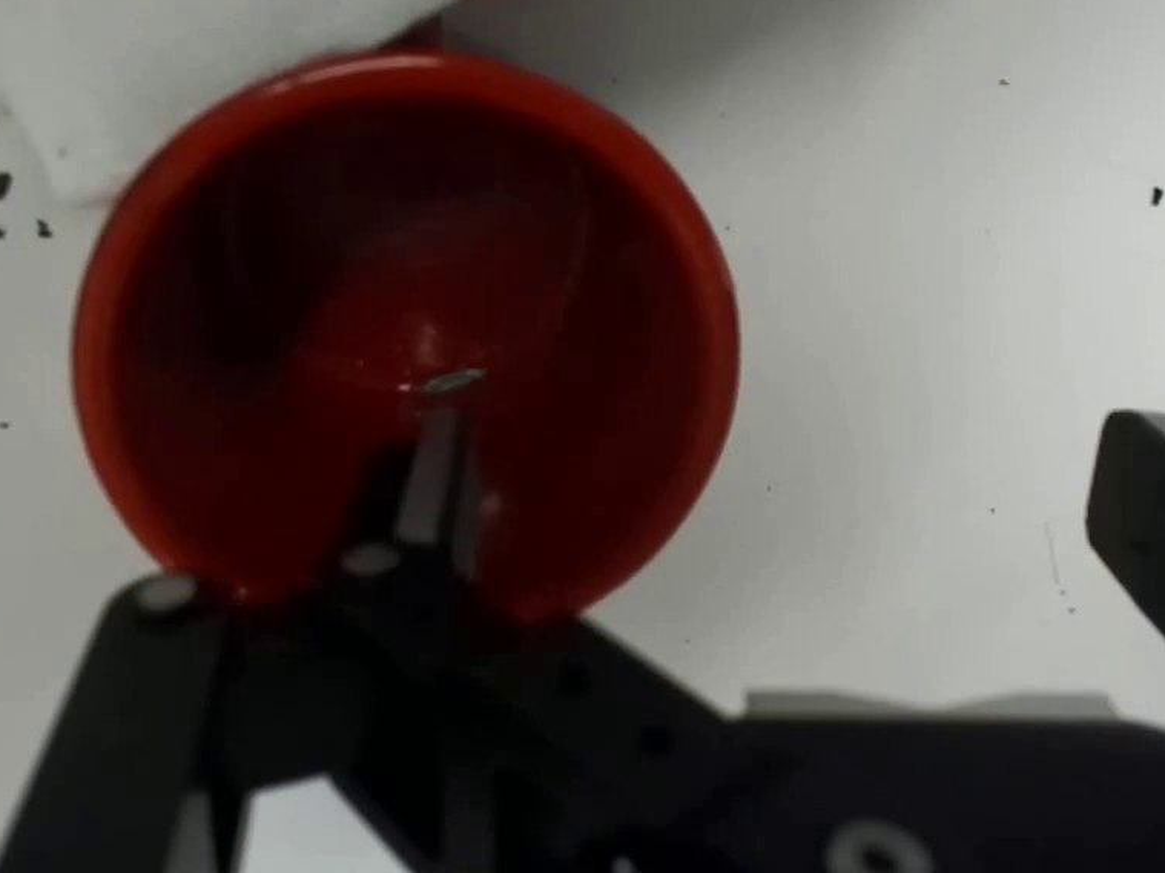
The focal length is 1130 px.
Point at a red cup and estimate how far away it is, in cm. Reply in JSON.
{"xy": [407, 230], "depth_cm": 22.4}
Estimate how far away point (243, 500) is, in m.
0.185
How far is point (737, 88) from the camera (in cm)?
23.0
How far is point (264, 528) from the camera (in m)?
0.183
